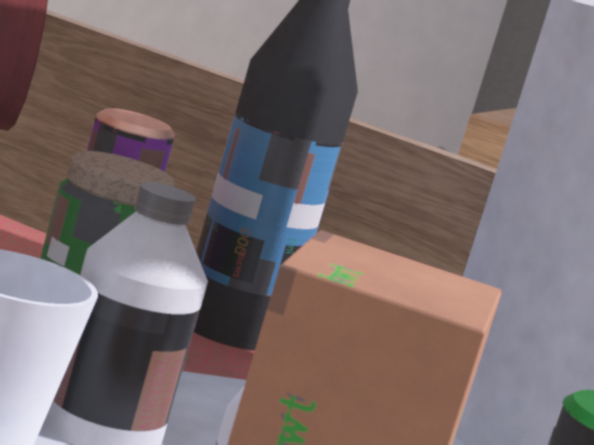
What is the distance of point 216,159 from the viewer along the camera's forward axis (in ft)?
4.594

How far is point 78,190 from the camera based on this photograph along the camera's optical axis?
102.9 cm

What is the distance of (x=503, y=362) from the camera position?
105.3 cm

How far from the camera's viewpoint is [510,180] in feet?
3.544

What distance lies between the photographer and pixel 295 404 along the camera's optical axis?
58.5 cm

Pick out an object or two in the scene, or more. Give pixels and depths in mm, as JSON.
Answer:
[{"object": "bottle", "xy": [134, 326], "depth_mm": 879}]

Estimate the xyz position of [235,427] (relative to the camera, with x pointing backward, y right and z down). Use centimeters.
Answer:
(-59.0, -2.1, 7.1)

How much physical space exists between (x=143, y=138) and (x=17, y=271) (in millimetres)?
225

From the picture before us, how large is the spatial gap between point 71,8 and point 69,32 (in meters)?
2.649

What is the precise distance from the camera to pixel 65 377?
89.8cm

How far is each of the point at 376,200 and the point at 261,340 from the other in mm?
773

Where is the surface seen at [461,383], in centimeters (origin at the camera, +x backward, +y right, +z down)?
(-57.2, 5.5, 5.4)

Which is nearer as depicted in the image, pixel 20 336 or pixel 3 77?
pixel 20 336

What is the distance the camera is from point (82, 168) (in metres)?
1.026

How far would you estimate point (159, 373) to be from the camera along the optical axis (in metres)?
0.893

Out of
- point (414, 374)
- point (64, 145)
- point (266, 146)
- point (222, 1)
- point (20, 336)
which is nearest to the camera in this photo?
point (414, 374)

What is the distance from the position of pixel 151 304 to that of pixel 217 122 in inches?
21.01
